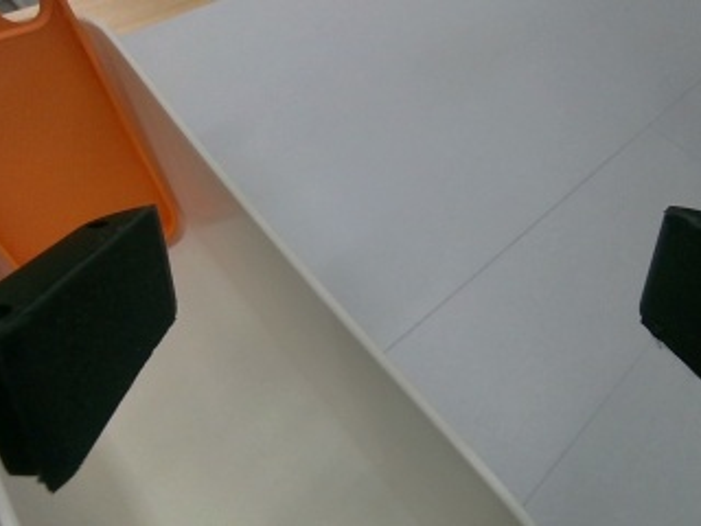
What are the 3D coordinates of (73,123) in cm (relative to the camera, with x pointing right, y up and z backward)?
(-12.2, 6.2, -21.6)

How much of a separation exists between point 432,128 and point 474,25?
0.445ft

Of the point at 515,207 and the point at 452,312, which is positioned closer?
the point at 452,312

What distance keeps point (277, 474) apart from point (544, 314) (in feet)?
0.52

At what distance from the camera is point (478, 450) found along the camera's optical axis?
0.22 m

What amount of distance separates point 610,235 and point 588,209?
0.02 meters

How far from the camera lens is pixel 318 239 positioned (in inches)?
10.62

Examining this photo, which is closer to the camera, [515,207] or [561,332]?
[561,332]

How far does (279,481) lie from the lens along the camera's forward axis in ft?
0.67

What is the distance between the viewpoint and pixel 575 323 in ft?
0.84

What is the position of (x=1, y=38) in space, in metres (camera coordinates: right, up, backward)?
(-0.136, 0.088, -0.193)

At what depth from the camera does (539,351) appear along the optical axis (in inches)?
9.61

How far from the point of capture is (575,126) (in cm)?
33.8

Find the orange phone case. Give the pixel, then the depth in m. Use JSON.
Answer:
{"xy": [33, 132], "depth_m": 0.210}

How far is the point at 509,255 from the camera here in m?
0.27

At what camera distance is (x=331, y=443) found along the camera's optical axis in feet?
0.69

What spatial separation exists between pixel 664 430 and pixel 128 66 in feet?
0.98

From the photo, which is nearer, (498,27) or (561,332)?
(561,332)
